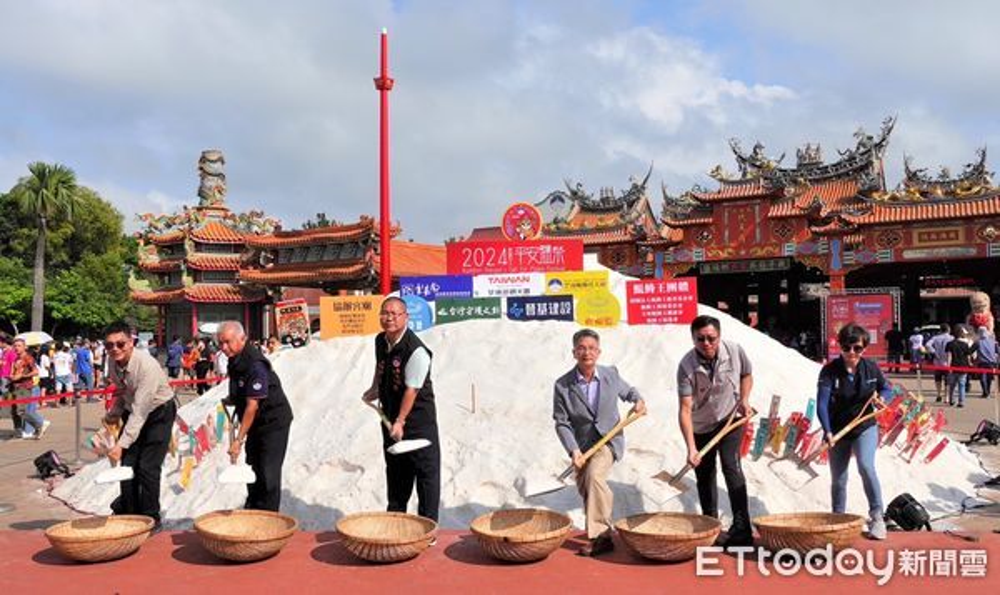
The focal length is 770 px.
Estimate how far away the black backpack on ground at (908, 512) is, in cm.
515.2
